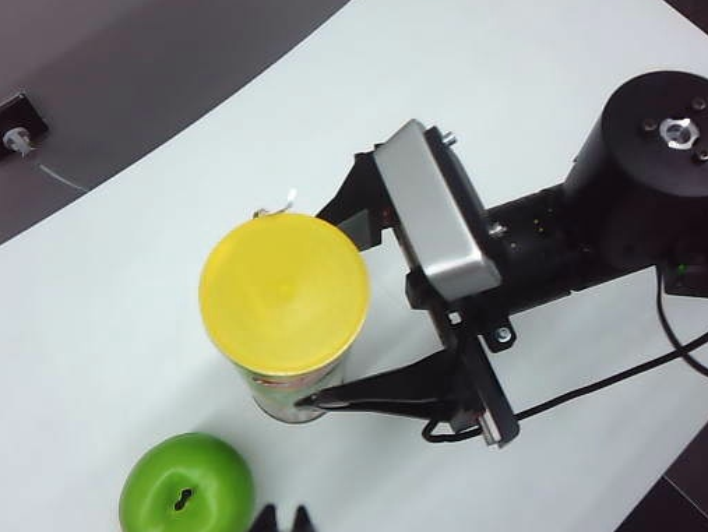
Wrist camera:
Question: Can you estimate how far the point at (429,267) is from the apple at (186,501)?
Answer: approx. 22.7 cm

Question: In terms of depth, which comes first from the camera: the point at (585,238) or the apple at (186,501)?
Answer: the point at (585,238)

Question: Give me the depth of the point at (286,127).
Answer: approx. 52.6 cm

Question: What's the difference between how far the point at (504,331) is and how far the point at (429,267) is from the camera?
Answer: approx. 7.3 cm

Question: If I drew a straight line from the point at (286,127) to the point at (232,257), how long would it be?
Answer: approx. 27.8 cm

